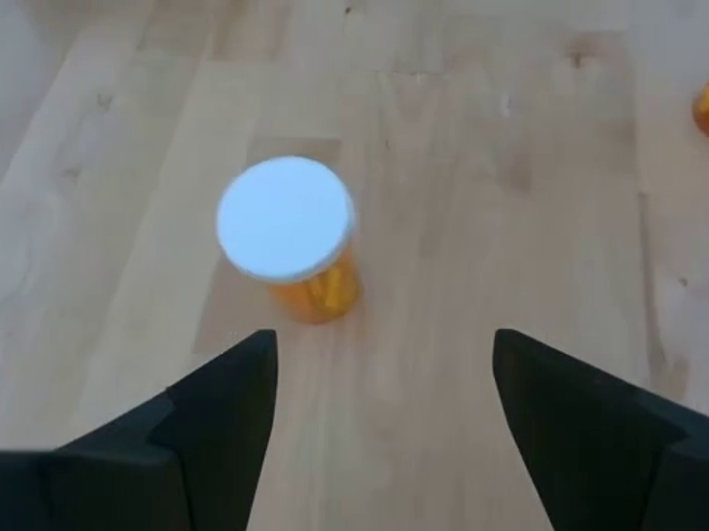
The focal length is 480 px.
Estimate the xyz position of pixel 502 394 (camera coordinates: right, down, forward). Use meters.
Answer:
(0.031, 0.027, 0.102)

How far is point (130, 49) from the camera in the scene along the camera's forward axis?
291 millimetres

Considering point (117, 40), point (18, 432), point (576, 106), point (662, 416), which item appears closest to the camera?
point (662, 416)

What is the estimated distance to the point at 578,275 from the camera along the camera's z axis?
203mm

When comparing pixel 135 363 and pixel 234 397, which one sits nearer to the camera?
pixel 234 397

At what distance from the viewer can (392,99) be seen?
0.825 feet

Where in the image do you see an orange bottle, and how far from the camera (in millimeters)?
(290, 238), 152 millimeters

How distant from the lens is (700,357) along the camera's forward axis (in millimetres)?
184

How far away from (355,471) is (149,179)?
0.178 m

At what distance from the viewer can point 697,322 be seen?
0.190 metres

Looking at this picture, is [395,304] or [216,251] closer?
[395,304]

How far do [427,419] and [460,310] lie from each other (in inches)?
1.85

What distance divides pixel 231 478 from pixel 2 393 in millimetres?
196

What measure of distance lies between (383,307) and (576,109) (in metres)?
0.138

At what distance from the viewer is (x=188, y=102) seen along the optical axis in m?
0.268

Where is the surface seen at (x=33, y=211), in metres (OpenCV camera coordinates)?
(-0.172, -0.029, 0.251)

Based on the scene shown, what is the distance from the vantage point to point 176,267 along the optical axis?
0.227 metres

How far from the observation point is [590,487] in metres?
0.073
